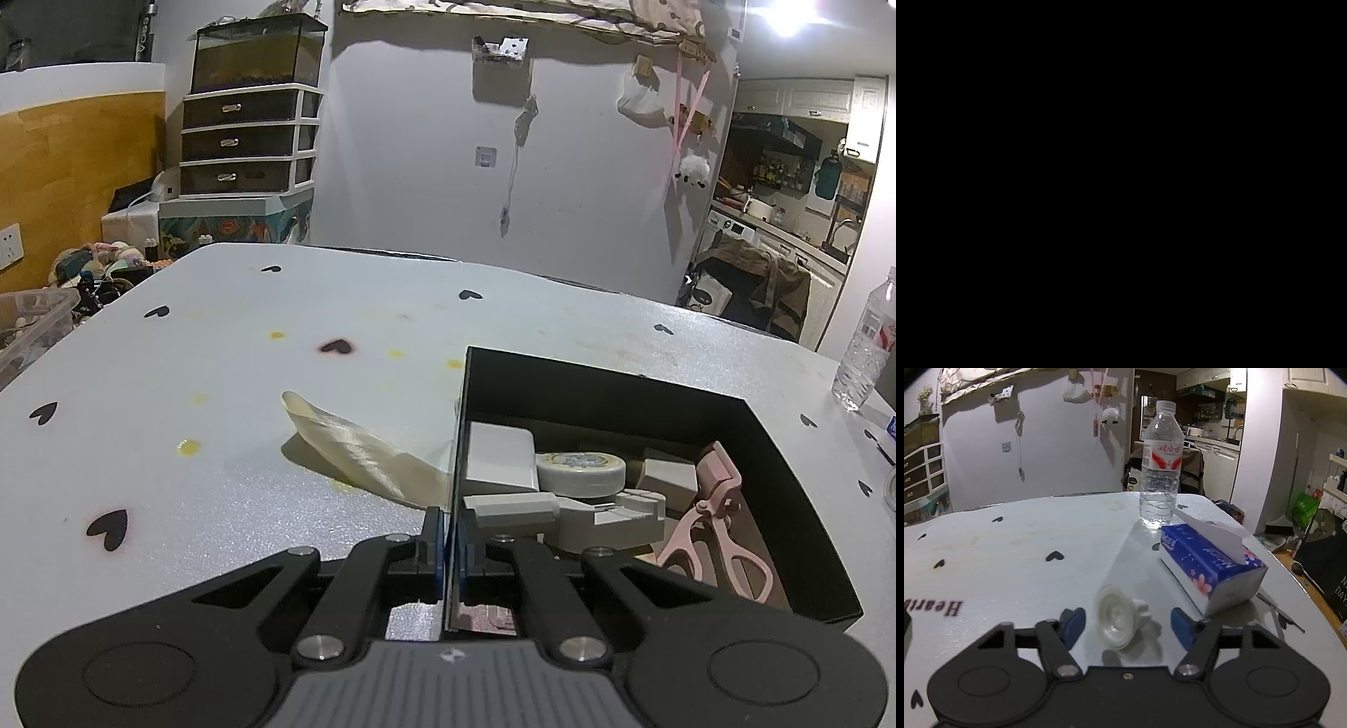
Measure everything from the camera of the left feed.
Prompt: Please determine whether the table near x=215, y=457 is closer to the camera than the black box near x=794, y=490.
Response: no

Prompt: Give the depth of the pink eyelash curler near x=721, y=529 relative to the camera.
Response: 0.213 m

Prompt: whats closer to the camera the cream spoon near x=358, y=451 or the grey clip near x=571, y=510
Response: the grey clip

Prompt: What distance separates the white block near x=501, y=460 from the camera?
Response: 0.235 m

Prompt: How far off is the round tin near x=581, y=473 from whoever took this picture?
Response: 0.222 m

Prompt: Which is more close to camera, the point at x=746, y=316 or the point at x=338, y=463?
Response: the point at x=338, y=463

